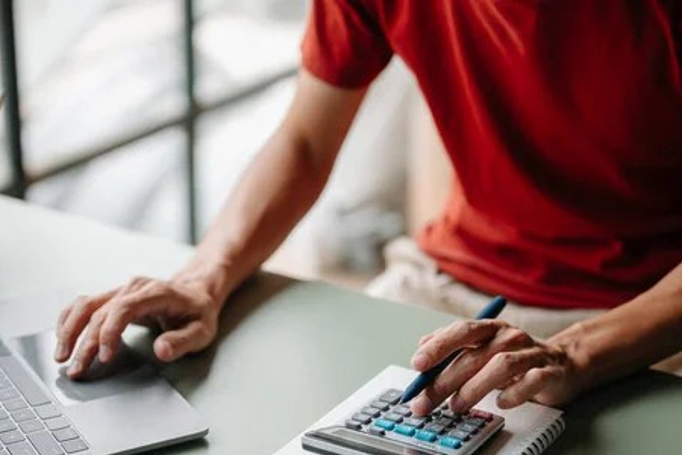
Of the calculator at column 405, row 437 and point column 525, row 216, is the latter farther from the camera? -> Yes
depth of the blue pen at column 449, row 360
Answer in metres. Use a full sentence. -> The blue pen at column 449, row 360 is at a depth of 1.452 metres.
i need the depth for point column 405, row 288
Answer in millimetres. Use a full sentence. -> The range from the camera to point column 405, row 288 is 2029 millimetres.
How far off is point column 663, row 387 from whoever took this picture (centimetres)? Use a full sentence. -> The depth of point column 663, row 387 is 152.3 centimetres.
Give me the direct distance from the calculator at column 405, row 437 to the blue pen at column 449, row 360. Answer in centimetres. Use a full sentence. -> From the calculator at column 405, row 437 to the blue pen at column 449, row 360 it is 10.8 centimetres.
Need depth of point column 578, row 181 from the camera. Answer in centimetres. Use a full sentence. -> Measured from the camera, point column 578, row 181 is 181.4 centimetres away.
